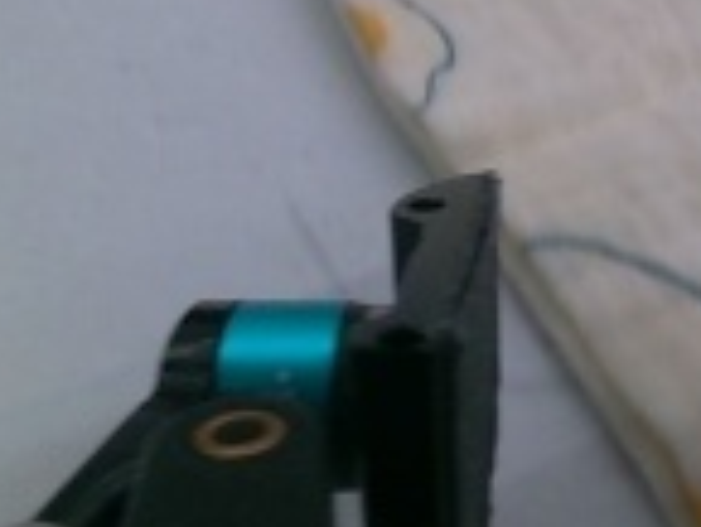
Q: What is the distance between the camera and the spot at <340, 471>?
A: 7.8 cm
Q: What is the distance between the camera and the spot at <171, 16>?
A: 15.0 cm
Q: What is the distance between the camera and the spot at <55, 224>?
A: 13.3 cm
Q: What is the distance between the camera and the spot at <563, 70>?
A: 14.3 cm
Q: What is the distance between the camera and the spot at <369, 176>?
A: 13.5 cm
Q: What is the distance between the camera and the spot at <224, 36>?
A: 14.8 cm
